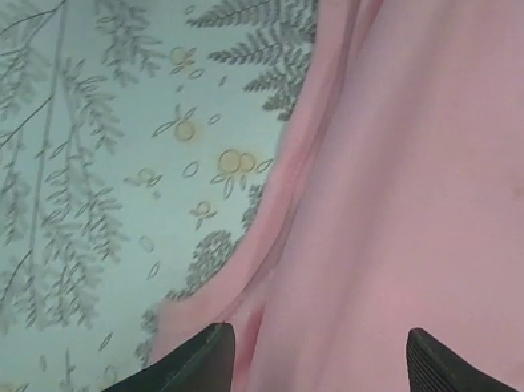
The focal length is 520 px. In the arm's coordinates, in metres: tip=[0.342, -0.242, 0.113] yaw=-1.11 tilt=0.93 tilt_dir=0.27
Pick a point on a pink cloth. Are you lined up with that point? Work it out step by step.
Pink cloth: pixel (483, 180)
Where the gripper would land if it went straight down: (278, 322)
Gap right in the image ≈ 0.093 m
Gap up in the image ≈ 0.064 m
Image right, in the arm's axes = (cos(yaw), sin(yaw)) = (cos(-1.11), sin(-1.11)) = (0.445, -0.896)
Image up, in the arm's axes = (-sin(yaw), cos(yaw)) = (0.896, 0.445)
Move = gap right × image right + gap up × image up = 0.093 × (0.445, -0.896) + 0.064 × (0.896, 0.445) = (0.099, -0.055) m
New position = tip + move = (0.342, -0.242) + (0.099, -0.055) = (0.441, -0.297) m
Length of the move = √(0.099² + (-0.055)²) = 0.113 m
Lined up (within 0.02 m)? 0.113 ≥ 0.02, so no
